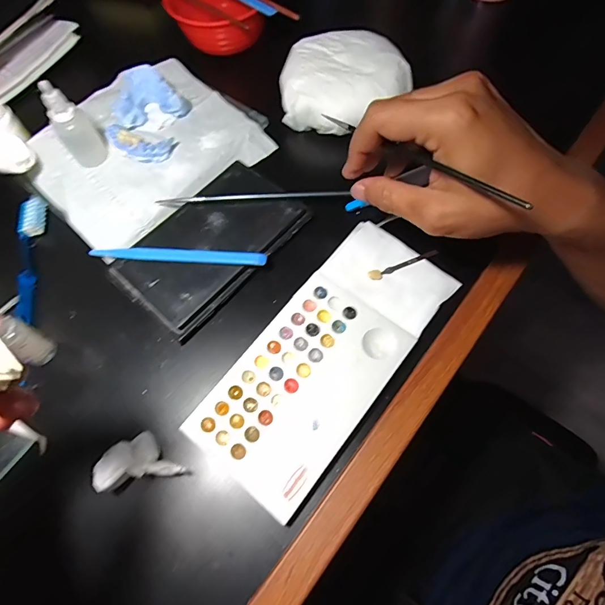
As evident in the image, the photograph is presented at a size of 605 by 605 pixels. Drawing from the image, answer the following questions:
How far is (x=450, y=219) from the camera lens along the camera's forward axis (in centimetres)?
24.1

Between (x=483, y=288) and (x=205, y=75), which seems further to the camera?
(x=205, y=75)

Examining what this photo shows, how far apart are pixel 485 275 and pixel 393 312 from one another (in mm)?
80

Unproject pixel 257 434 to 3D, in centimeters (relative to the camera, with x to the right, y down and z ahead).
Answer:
(-3.0, 8.8, 26.3)

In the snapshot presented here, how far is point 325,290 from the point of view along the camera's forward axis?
305mm

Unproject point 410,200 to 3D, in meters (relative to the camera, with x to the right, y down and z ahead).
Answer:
(0.070, -0.065, 0.254)

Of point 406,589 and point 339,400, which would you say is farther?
point 406,589

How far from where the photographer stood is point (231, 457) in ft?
0.846

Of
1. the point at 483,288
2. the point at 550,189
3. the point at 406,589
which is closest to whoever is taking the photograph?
the point at 550,189

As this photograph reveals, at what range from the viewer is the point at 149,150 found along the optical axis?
0.357 metres

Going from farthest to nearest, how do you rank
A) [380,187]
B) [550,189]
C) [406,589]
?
[406,589] → [380,187] → [550,189]

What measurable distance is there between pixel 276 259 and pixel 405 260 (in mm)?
106

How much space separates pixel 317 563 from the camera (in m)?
0.238

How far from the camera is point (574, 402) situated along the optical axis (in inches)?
39.16

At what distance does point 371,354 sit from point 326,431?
2.45 inches

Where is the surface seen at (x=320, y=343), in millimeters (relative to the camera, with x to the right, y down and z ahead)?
(13, 30, 288)

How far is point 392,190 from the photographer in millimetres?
261

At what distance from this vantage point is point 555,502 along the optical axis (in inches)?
16.27

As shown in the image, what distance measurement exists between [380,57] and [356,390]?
0.989 ft

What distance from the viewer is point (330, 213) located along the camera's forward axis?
34.2 centimetres

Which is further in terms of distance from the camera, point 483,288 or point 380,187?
point 483,288

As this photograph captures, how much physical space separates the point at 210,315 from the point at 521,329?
939 mm

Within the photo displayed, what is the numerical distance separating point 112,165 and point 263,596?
0.362m
